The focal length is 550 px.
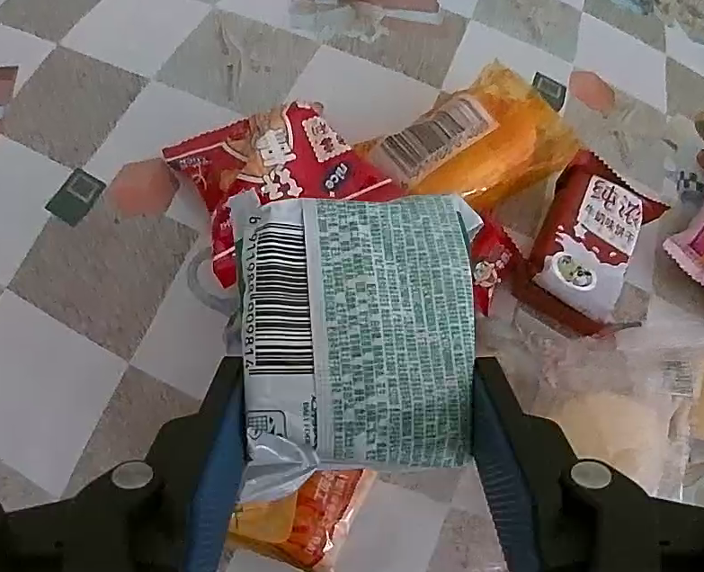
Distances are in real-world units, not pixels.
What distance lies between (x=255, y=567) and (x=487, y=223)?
0.544 feet

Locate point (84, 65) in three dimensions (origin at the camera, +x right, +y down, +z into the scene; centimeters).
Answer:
(-14.2, -11.3, 25.0)

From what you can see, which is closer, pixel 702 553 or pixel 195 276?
pixel 702 553

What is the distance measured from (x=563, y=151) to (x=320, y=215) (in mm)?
154

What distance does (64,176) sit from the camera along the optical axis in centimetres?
22.6

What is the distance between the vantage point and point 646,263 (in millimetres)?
248

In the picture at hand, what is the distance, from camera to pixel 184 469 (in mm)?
81

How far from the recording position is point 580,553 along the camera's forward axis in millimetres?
67

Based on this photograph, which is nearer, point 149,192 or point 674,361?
point 674,361

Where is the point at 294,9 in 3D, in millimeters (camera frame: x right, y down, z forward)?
(-33, -153, 280)

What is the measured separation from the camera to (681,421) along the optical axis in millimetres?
168

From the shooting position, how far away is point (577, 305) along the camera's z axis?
0.692 ft

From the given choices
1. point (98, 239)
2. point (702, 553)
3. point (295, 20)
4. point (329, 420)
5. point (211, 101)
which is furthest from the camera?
point (295, 20)

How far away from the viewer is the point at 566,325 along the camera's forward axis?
224mm

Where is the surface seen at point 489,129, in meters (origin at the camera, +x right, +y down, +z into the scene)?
(0.056, -0.062, 0.211)

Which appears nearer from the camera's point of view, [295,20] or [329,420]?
[329,420]

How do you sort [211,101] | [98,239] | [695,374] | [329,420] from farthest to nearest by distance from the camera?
[211,101], [98,239], [695,374], [329,420]

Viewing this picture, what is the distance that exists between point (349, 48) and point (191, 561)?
26.3 centimetres

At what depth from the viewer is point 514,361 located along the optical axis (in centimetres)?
22.2

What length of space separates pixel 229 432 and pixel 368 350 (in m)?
0.034

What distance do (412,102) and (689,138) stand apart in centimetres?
17.9

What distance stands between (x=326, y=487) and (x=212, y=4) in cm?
25.5

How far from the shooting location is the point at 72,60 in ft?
0.819
